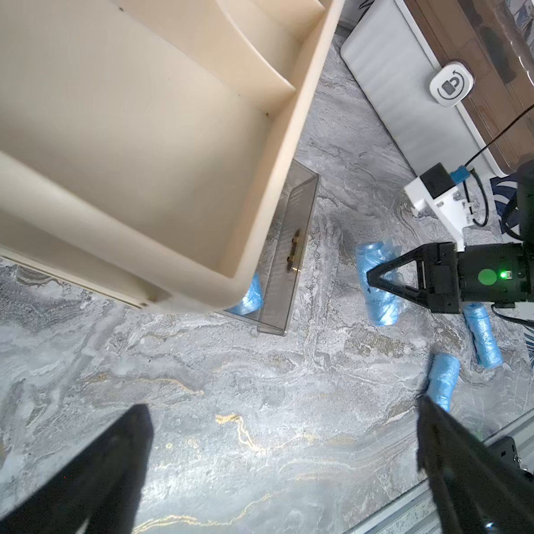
- Is the beige organizer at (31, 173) on the left or right of the gripper as seen in the photo?
- Left.
- vertical offset of the beige organizer from the tool axis in the gripper's own frame? Give it in centimeters. Round it. Don't use digits.
- Seven centimetres up.
- Could you estimate how far the beige organizer is from the camera? Give it in centimeters. Round it. Don't use digits.
- Seven centimetres.
